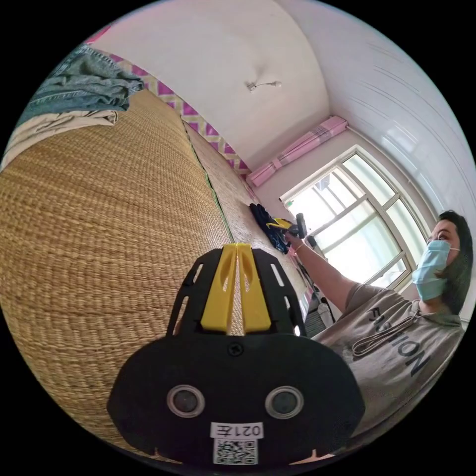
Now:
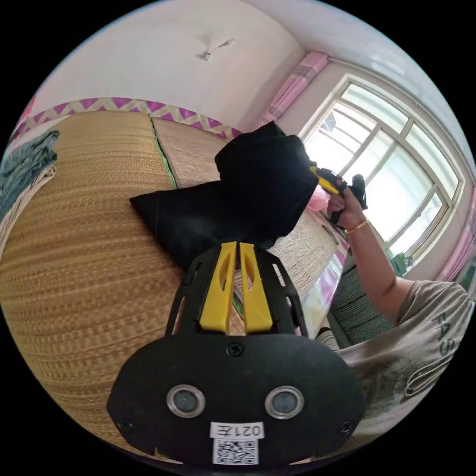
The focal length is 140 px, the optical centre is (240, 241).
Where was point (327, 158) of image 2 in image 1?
[310, 214]
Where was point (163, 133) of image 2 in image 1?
[193, 140]
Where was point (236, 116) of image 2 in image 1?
[249, 151]
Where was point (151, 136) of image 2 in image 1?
[187, 140]
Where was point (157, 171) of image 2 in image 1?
[204, 184]
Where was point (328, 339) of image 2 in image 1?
hidden
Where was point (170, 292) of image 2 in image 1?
[236, 291]
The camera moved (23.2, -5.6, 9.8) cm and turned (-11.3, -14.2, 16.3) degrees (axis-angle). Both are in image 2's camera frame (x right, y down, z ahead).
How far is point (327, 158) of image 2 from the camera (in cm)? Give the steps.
Match in image 1: (310, 214)
Lens distortion: too large to triangulate
Depth by eye ≈ 192.2 cm
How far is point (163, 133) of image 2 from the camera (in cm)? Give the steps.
Match in image 1: (193, 140)
Lens distortion: too large to triangulate
Depth by eye ≈ 91.3 cm
